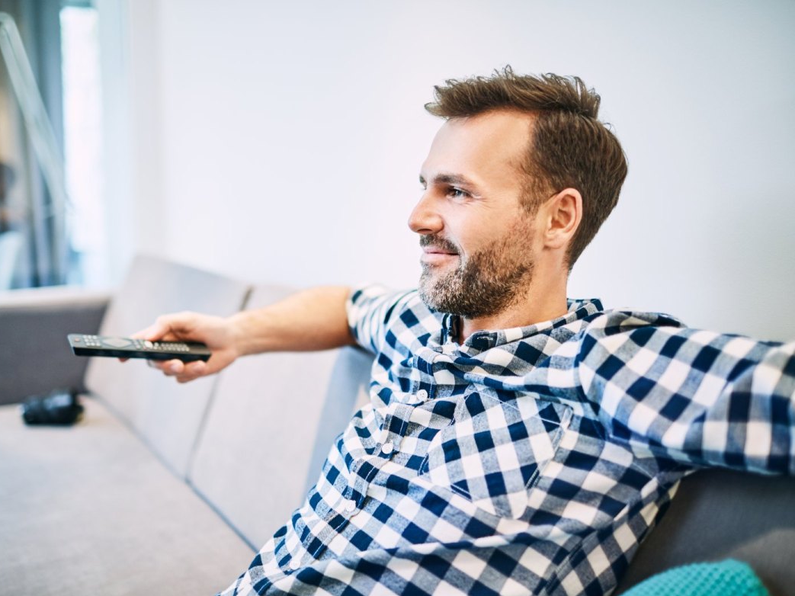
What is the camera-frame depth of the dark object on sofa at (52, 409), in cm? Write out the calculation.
Edges: (21, 412), (83, 405)
True span across the view ≈ 16.8 cm
Span in pixels = √((83 - 21)² + (412 - 405)²) = 62 px
Focal length ≈ 730 px
Depth = focal length · true span / span in pixels = 730 · 16.8 / 62 = 197.8 cm
